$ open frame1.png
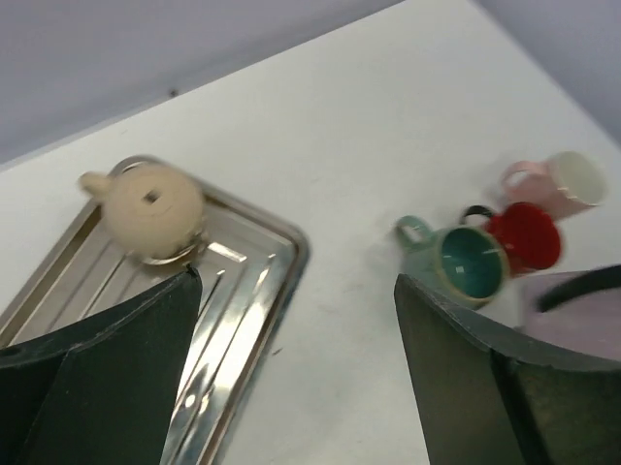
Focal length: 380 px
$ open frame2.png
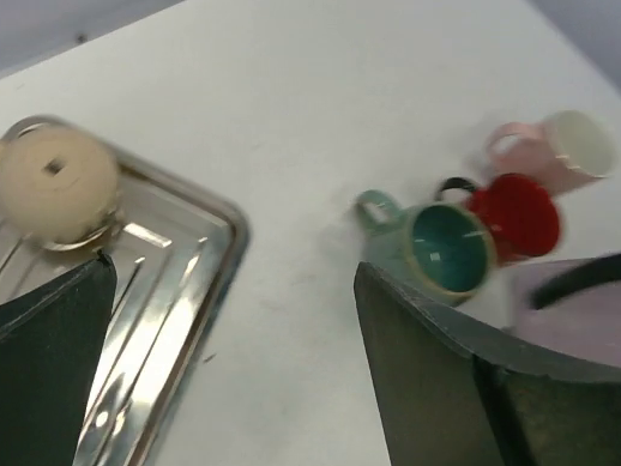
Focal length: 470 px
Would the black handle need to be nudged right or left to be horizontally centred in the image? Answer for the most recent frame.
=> Left
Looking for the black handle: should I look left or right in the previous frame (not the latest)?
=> Right
